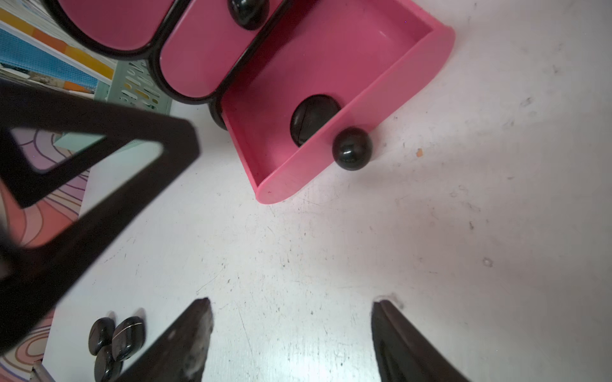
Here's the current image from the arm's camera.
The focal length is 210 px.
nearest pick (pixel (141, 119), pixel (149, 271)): pixel (141, 119)
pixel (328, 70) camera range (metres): 0.219
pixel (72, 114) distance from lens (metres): 0.070
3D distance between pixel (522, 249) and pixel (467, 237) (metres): 0.025
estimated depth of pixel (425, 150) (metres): 0.163
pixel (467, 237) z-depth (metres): 0.139
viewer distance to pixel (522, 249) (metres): 0.125
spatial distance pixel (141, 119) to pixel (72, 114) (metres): 0.021
